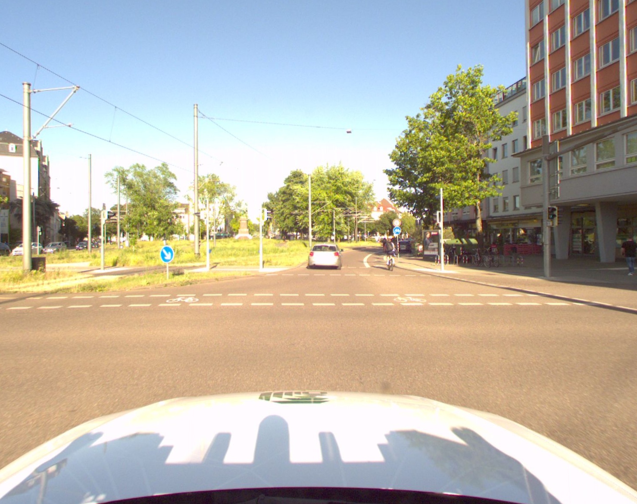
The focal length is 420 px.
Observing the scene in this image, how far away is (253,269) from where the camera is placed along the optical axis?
71.0 feet

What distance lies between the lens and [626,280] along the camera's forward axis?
18.3 m

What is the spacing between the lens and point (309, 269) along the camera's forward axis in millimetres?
22123

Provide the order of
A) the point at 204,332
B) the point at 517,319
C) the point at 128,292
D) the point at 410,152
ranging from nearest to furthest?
1. the point at 204,332
2. the point at 517,319
3. the point at 128,292
4. the point at 410,152

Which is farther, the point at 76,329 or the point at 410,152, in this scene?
the point at 410,152

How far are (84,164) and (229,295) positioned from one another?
42190mm

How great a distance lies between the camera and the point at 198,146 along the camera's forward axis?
29811mm

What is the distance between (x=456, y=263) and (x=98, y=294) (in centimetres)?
2164

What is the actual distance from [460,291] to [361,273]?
7.22 metres

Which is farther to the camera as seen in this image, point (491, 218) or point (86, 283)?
point (491, 218)

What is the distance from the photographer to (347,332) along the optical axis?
22.2 ft

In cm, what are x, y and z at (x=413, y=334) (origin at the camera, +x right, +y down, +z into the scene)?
(144, 125, 669)

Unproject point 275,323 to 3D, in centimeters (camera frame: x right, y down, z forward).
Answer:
(-79, 123, 733)

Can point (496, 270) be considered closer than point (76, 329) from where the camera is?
No

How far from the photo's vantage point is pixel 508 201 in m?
48.4

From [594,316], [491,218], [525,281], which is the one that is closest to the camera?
[594,316]

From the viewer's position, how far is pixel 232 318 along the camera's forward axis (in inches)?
307

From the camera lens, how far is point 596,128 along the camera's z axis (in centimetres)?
2559

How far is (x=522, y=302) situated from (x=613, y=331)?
3.43 meters

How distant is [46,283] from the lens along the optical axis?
14004 mm

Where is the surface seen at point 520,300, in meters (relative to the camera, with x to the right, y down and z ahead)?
(4.94, 1.17, 10.86)

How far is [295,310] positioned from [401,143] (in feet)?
111

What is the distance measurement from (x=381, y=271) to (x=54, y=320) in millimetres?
16615
